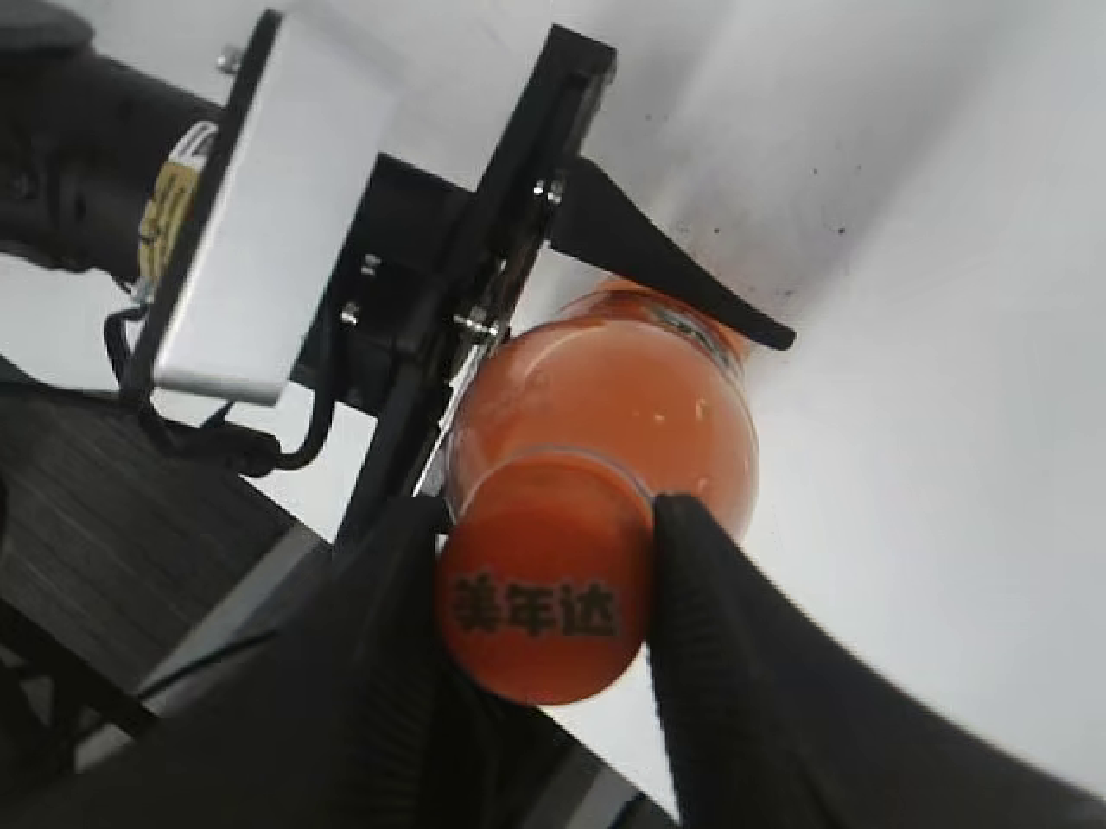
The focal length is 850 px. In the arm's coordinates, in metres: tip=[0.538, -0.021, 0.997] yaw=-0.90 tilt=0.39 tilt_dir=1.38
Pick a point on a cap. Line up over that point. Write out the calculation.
Cap: pixel (545, 598)
Spot straight below the gripper: (549, 560)
Gap right in the picture ≈ 0.004 m
Gap up in the picture ≈ 0.002 m
Picture right, in the arm's axes = (cos(yaw), sin(yaw)) = (cos(-0.90), sin(-0.90)) = (0.622, -0.783)
Picture up, in the arm's axes = (-sin(yaw), cos(yaw)) = (0.783, 0.622)
Move = gap right × picture right + gap up × picture up = 0.004 × (0.622, -0.783) + 0.002 × (0.783, 0.622) = (0.004, -0.002) m
Target = tip + move = (0.538, -0.021) + (0.004, -0.002) = (0.542, -0.023) m
Length of the move = √(0.004² + (-0.002)²) = 0.004 m
Lined up before moving (within 0.02 m)? 0.004 < 0.02, so yes
